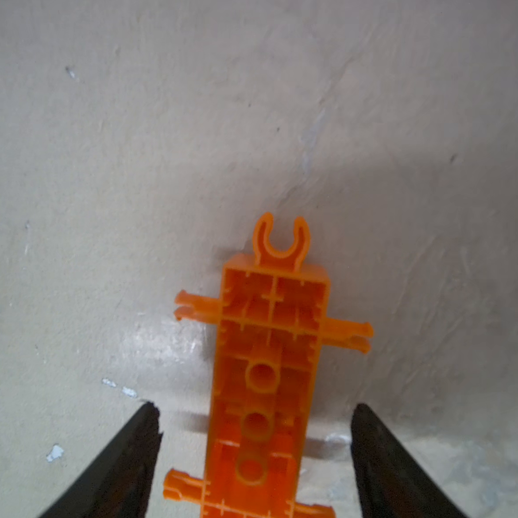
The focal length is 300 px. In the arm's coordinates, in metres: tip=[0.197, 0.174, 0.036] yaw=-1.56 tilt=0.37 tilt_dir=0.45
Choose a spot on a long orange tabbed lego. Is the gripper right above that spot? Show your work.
Long orange tabbed lego: pixel (263, 364)
Where the gripper would land: (253, 421)
Gap right in the picture ~ 0.002 m
Gap up in the picture ~ 0.018 m
Picture right, in the arm's axes = (cos(yaw), sin(yaw)) = (cos(-1.56), sin(-1.56)) = (0.011, -1.000)
Picture up, in the arm's axes = (-sin(yaw), cos(yaw)) = (1.000, 0.011)
Move = gap right * picture right + gap up * picture up = 0.002 * (0.011, -1.000) + 0.018 * (1.000, 0.011) = (0.018, -0.002) m
Goal = tip + move = (0.197, 0.174) + (0.018, -0.002) = (0.215, 0.172) m
Distance to move = sqrt(0.018**2 + (-0.002)**2) = 0.018 m
Lined up (within 0.02 m)? 0.018 < 0.02, so yes
